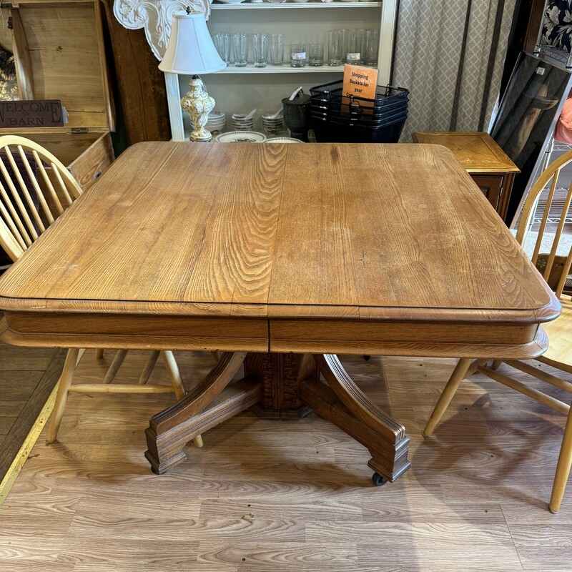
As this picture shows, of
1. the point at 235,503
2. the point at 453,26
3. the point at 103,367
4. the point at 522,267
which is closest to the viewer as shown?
the point at 522,267

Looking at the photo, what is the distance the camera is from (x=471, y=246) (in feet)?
4.04

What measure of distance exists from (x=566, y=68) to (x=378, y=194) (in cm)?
116

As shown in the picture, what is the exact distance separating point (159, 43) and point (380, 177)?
1406 millimetres

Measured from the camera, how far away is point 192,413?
5.29ft

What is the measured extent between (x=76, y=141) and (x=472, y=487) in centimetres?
236

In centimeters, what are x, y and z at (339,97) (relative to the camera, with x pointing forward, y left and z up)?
(239, -24, 83)

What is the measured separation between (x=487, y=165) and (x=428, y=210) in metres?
0.95

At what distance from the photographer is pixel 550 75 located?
2188 millimetres

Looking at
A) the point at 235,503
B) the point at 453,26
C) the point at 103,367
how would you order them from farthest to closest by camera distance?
the point at 453,26 > the point at 103,367 > the point at 235,503

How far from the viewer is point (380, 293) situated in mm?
1060

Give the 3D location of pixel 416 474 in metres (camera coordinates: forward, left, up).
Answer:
(1.64, -0.39, -0.57)

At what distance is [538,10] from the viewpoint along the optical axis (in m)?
2.33

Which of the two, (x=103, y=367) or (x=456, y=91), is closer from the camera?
(x=103, y=367)

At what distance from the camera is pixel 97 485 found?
1616mm

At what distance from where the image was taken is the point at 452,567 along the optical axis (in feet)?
4.57

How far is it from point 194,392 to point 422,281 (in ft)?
2.70

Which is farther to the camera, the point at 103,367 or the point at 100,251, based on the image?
the point at 103,367

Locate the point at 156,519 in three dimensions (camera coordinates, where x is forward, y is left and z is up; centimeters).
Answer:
(152, 36, -65)

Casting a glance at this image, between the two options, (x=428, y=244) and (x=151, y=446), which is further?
(x=151, y=446)

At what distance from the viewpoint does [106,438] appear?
5.81 ft

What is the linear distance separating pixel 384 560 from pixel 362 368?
761 mm

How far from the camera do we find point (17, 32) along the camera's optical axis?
265 centimetres
